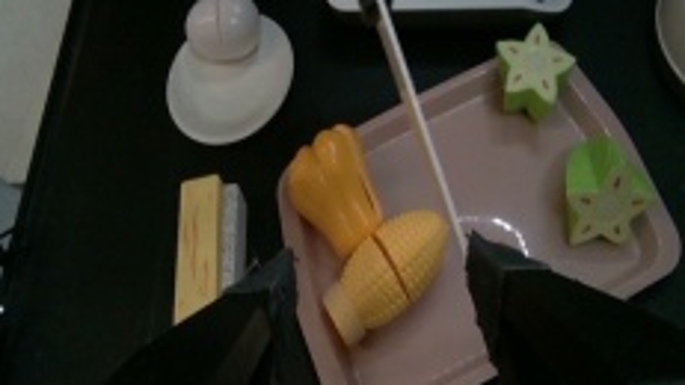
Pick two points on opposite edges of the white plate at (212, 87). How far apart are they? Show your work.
Physical span ~ 9.1 cm
Edge pixels: (170, 110), (291, 62)
Span in the image = sqrt((291 - 170)**2 + (110 - 62)**2) = 130 px
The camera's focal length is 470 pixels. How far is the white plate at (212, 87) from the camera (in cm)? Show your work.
Depth = focal length * physical span / span in the image = 470 * 9.1 / 130 = 32.9 cm
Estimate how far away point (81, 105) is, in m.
0.364
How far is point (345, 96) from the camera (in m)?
0.340
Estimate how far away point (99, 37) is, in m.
0.389
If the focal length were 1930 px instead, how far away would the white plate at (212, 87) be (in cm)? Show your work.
Depth = focal length * physical span / span in the image = 1930 * 9.1 / 130 = 135.1 cm
